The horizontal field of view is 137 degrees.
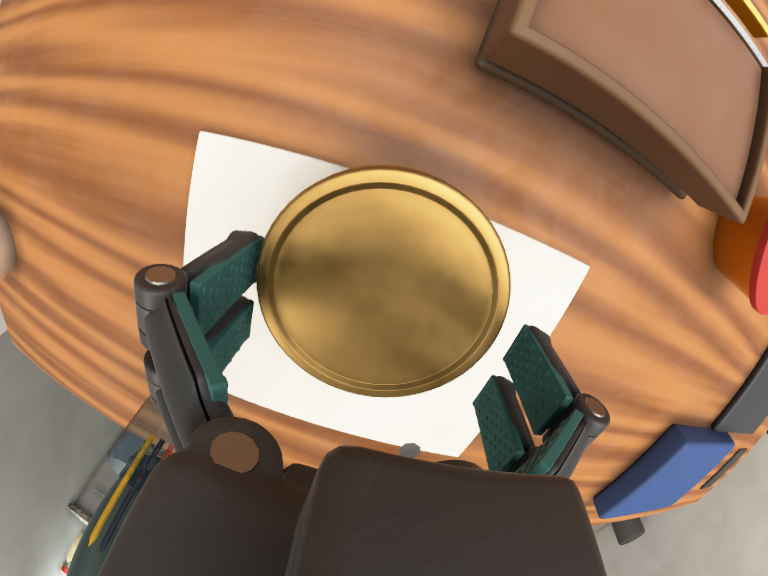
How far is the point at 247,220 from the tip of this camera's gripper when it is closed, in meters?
0.122

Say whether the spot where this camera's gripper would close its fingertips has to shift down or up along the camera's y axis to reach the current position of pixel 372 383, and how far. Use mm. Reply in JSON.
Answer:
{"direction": "down", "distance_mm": 22}

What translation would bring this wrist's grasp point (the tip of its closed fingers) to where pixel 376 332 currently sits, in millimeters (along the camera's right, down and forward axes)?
(-2, -2, -14)

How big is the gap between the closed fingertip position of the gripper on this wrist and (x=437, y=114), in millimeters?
124

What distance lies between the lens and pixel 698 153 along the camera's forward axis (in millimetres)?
98

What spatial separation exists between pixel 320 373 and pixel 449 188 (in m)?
0.088

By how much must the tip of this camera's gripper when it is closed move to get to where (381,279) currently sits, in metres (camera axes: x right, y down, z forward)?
(0.000, -0.022, -0.024)

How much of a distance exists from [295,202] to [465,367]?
8.9 cm

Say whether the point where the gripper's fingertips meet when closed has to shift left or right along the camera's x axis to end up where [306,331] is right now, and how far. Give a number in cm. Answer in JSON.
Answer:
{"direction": "left", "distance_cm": 2.9}

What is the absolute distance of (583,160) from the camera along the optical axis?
0.166 meters

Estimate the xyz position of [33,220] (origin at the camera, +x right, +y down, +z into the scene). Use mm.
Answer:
(-391, -75, 198)

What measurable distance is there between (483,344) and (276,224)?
3.45 inches

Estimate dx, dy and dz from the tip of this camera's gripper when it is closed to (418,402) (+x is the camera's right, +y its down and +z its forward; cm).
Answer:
(2.9, 7.6, 11.8)

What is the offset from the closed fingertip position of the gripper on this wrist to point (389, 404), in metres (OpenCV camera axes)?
(0.006, 0.078, 0.121)

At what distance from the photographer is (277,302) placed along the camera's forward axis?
0.118 metres

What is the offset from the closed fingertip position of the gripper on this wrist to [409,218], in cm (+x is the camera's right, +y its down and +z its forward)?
(0.9, -4.1, -3.3)

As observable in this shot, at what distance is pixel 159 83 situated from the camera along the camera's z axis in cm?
15.2

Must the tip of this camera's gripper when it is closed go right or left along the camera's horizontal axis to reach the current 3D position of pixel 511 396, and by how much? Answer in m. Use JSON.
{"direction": "right", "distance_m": 0.058}

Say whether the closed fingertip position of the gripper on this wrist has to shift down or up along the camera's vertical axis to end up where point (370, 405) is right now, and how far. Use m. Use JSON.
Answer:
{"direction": "down", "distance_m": 0.080}

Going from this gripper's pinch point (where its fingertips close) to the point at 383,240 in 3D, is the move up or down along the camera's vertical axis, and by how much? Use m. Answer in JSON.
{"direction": "up", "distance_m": 0.034}
